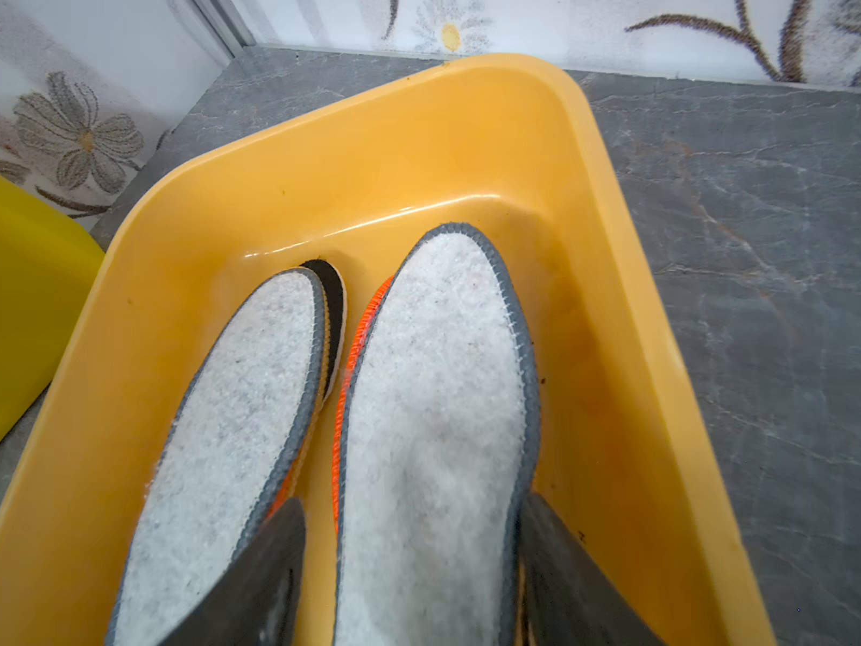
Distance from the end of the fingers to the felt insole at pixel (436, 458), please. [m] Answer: 0.019 m
